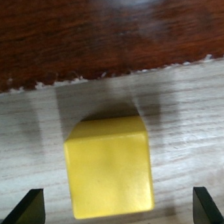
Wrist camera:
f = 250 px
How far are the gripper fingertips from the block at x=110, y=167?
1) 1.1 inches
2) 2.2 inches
1
